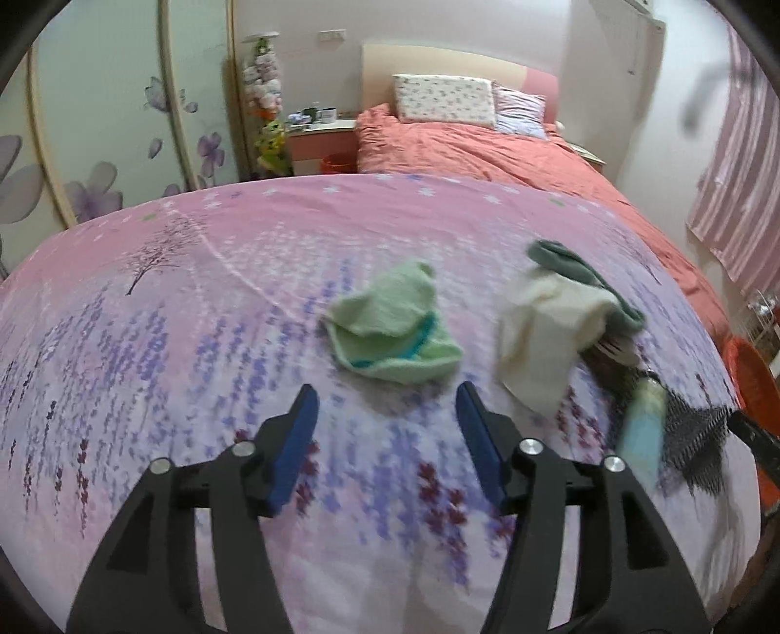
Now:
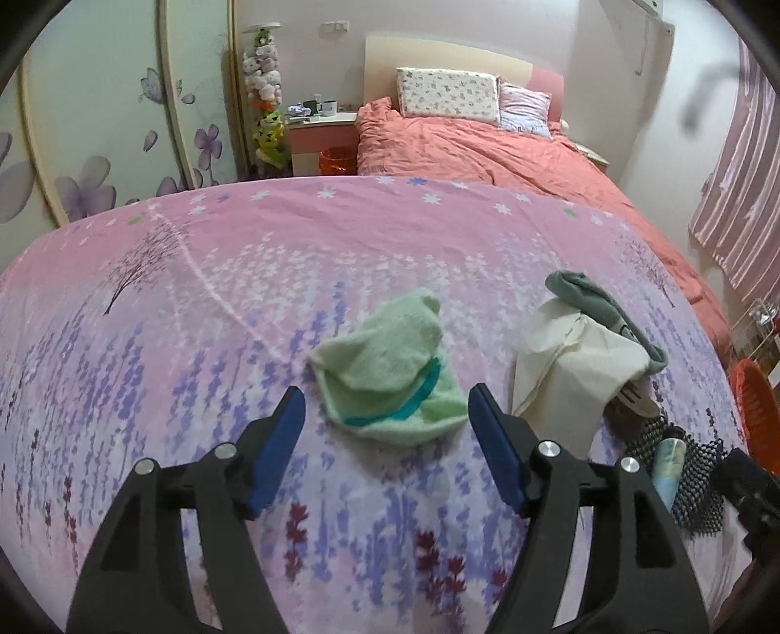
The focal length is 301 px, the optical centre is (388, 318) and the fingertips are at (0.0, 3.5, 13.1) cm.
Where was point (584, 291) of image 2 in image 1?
[561, 257]
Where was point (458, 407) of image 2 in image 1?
[453, 351]
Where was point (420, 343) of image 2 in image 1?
[417, 299]
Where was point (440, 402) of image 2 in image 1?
[436, 347]
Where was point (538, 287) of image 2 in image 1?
[523, 261]
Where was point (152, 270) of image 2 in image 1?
[173, 256]
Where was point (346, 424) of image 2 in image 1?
[354, 366]
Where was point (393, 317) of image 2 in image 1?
[393, 276]
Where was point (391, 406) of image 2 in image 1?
[393, 349]
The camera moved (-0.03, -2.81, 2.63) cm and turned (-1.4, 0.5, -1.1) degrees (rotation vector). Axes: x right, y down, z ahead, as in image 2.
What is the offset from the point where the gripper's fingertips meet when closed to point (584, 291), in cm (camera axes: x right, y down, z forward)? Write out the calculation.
Same point in image 1: (561, 257)
Lens distortion: too large to triangulate
Depth by eye: about 14.9 cm
Right of the camera: about 11.5 cm
Down from the camera: about -1.6 cm
Offset = (right, down, depth) - fingertips = (11.5, -1.6, 14.9) - (0.0, 3.5, 13.1) = (11.5, -5.1, 1.8) cm
Between the fingers? no
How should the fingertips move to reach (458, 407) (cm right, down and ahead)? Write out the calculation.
Same point in image 1: (453, 351)
Lens distortion: too large to triangulate
Depth by eye: about 13.7 cm
Right of the camera: about 3.4 cm
Down from the camera: about 4.3 cm
Offset = (right, down, depth) - fingertips = (3.4, 4.3, 13.7) - (0.0, 3.5, 13.1) = (3.4, 0.8, 0.6) cm
Between the fingers? maybe
